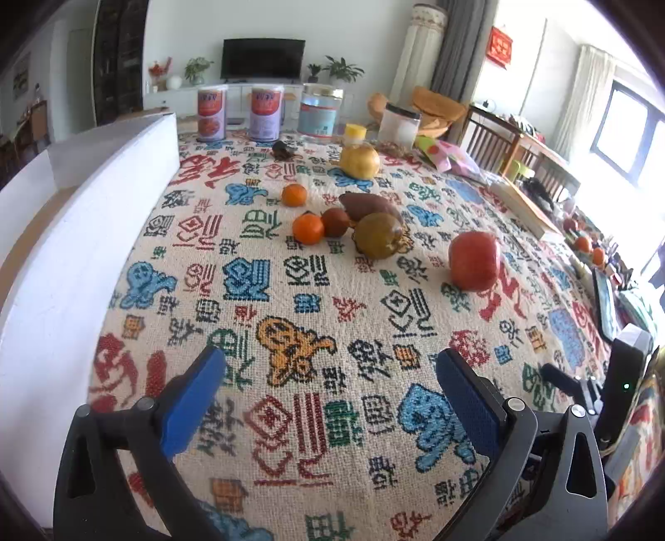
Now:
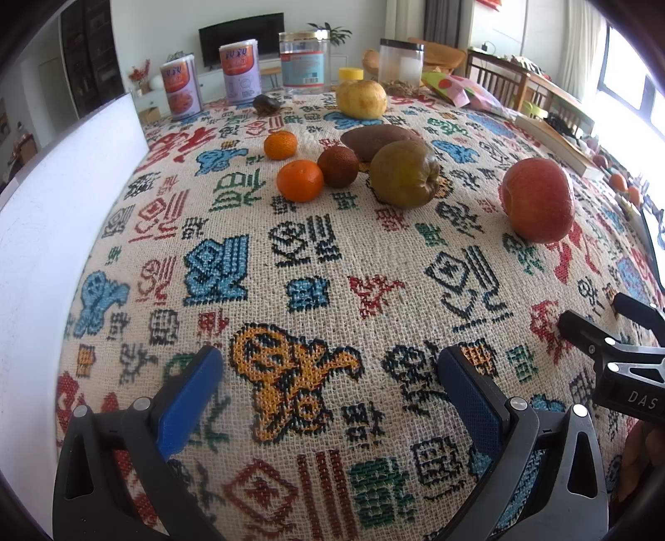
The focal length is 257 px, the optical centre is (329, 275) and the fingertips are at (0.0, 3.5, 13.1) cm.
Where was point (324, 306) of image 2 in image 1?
[316, 312]
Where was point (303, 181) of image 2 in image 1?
[311, 231]
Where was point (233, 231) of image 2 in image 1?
[259, 256]
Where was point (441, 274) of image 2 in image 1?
[391, 303]
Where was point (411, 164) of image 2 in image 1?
[383, 231]
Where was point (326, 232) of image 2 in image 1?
[321, 267]
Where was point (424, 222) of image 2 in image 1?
[386, 269]
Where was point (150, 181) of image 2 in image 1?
[186, 198]
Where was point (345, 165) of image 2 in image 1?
[340, 223]
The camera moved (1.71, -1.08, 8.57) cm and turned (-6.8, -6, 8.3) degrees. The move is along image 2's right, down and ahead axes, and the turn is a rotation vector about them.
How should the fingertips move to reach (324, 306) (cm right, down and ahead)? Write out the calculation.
Same point in image 1: (316, 312)
Lens distortion: small
Corrected for the turn = (316, 312) rotated by (6.8, 6, -8.3) degrees = (346, 281)
Disparity in y = 281 − 306 = -25 px
Pixels from centre = 281 − 275 = 6 px
Depth = (focal length × move down − pixels from centre × move ahead) ÷ disparity = (257 × (-1.08) − 6 × 8.57) ÷ (-25) = (-277.56 − 51.42) ÷ (-25) = -328.98 ÷ (-25) = 13.2 cm
Right of the camera = (x − centre x) × depth ÷ focal length = (324 − 329) × 13.2 ÷ 257 = -0.3 cm
Down from the camera = (y − centre y) × depth ÷ focal length = (306 − 275) × 13.2 ÷ 257 = 1.6 cm
From the fingertips = (right, down, depth) − fingertips = (-0.3, 1.6, 13.2) − (0.0, 3.5, 13.1) = (-0.3, -1.9, 0.1) cm
Is that point where the fingertips would close? maybe
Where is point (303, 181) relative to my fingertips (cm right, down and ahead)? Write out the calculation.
Same point in image 1: (311, 231)
Lens distortion: small
Corrected for the turn = (311, 231) rotated by (6.8, 6, -8.3) degrees = (329, 200)
Disparity in x = 329 − 303 = 26 px
Pixels from centre = 329 − 329 = 0 px
Depth = (focal length × move right − pixels from centre × move ahead) ÷ disparity = (257 × 1.71 − 0 × 8.57) ÷ 26 = (439.47 − 0) ÷ 26 = 439.47 ÷ 26 = 16.9 cm
Right of the camera ≈ -1.8 cm
Down from the camera ≈ -6.5 cm
From the fingertips = (right, down, depth) − fingertips = (-1.8, -6.5, 16.9) − (0.0, 3.5, 13.1) = (-1.8, -10.0, 3.8) cm
Is that point where the fingertips would close? no
